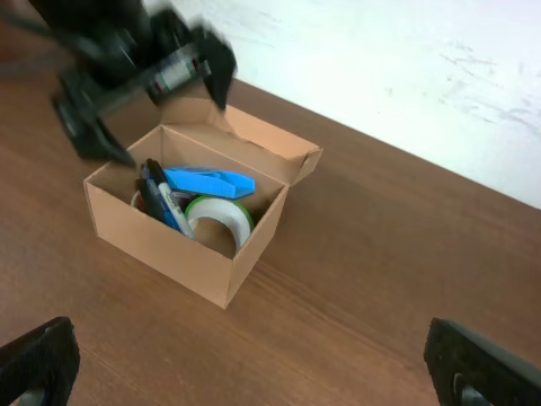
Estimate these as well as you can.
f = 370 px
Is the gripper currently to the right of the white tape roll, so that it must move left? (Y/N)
Y
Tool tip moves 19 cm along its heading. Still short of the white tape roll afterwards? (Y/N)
Y
